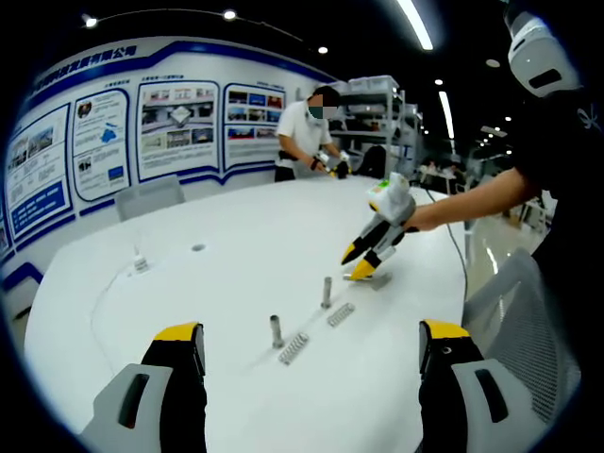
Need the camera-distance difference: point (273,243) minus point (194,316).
By about 0.8 ft.
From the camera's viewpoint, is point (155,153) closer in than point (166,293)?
nope
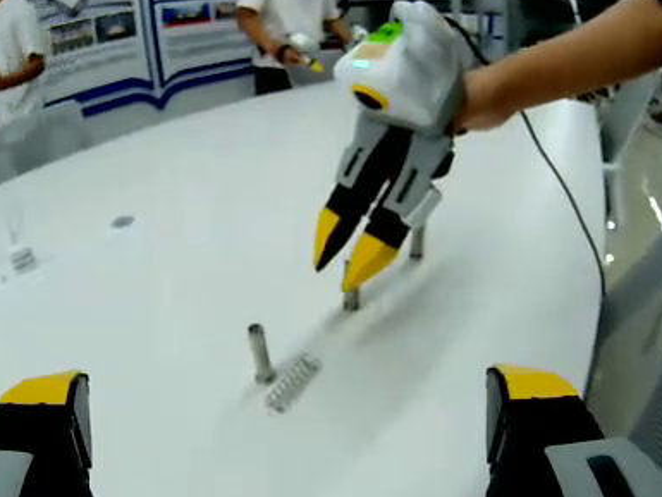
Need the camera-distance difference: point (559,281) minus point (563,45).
By about 0.5 ft.
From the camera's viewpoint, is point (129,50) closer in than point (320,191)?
nope
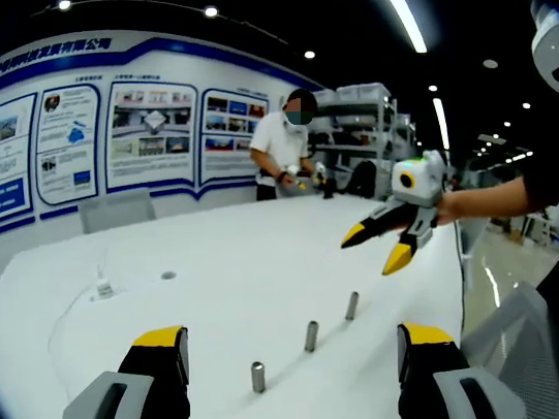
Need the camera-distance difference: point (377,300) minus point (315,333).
By about 0.4 ft.
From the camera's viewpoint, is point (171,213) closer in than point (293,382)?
nope
